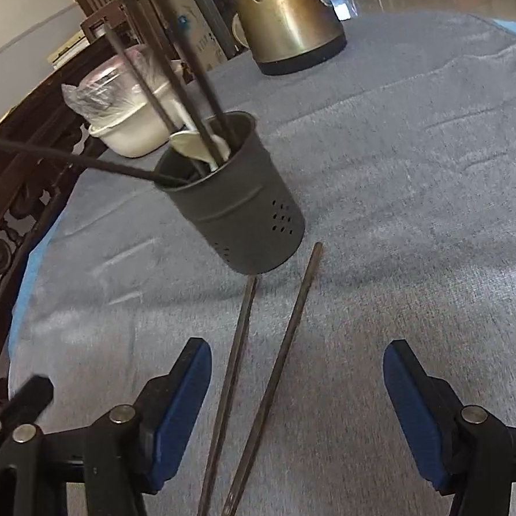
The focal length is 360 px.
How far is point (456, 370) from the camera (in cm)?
17.7
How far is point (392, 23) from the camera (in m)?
0.503
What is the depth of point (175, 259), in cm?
32.1
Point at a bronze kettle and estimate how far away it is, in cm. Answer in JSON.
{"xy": [293, 29], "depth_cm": 44.1}
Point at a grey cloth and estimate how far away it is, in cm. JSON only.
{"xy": [498, 220], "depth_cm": 22.1}
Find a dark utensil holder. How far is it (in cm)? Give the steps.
Pixel: (242, 206)
Edges: (202, 235), (276, 168)
Apparent span = sqrt((276 - 202)**2 + (235 - 168)**2) = 100 px
Real span ~ 6.8 cm
Distance = focal length * real span / apparent span = 360 * 6.8 / 100 = 24.5 cm
